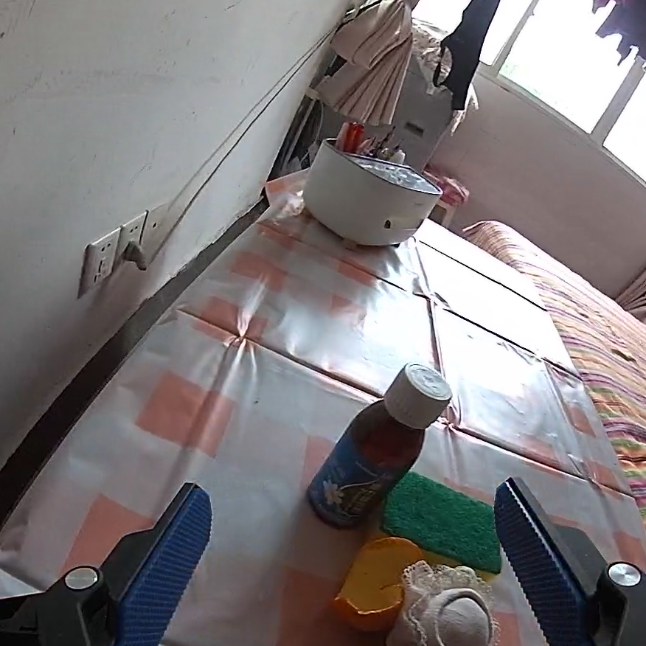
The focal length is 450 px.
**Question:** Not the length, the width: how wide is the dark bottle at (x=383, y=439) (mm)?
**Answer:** Around 41 mm, I'd say.

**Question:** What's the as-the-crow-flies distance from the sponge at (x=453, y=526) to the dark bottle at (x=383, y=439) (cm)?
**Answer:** My estimate is 9.2 cm.

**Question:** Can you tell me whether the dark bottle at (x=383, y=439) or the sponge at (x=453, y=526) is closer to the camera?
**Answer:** That would be the dark bottle.

